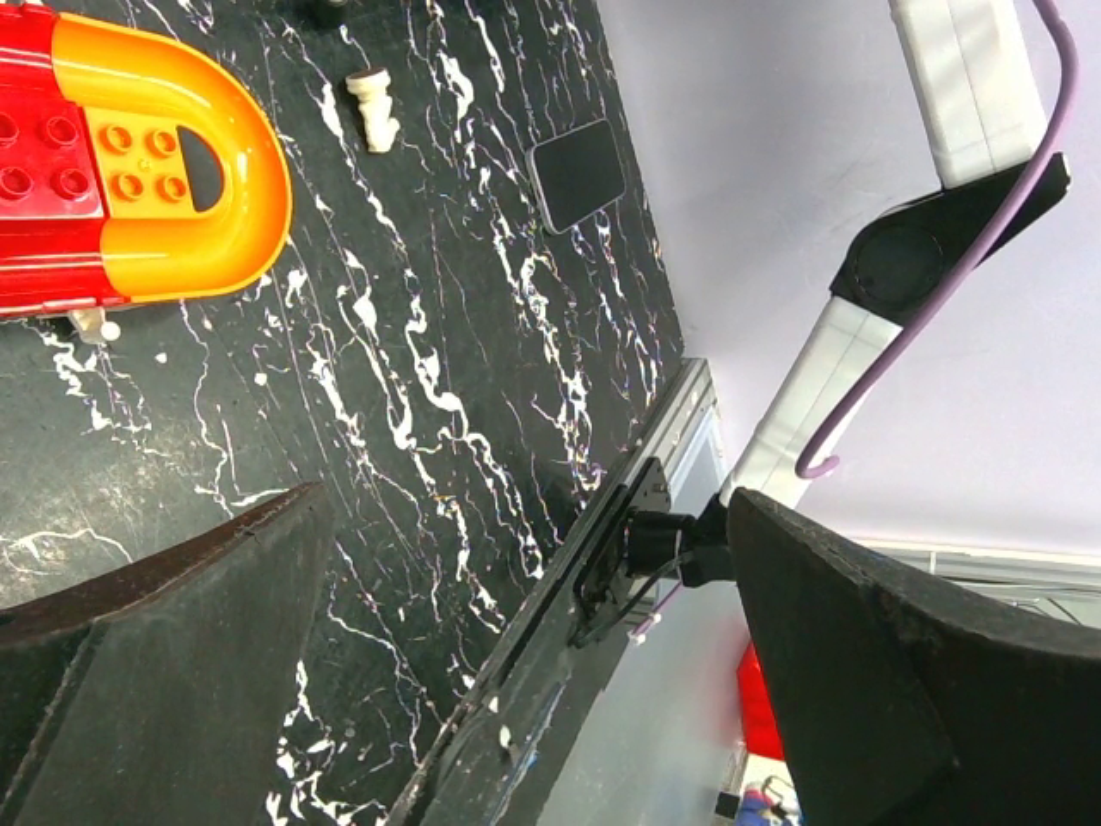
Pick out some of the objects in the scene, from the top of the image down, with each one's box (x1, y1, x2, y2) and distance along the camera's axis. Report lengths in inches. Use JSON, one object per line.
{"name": "red and yellow toy", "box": [0, 3, 291, 317], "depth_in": 9.3}
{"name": "white chess piece", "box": [346, 69, 401, 153], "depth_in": 14.5}
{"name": "black rectangular device", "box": [528, 119, 626, 234], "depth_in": 23.1}
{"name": "white chess piece", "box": [67, 306, 120, 344], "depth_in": 9.9}

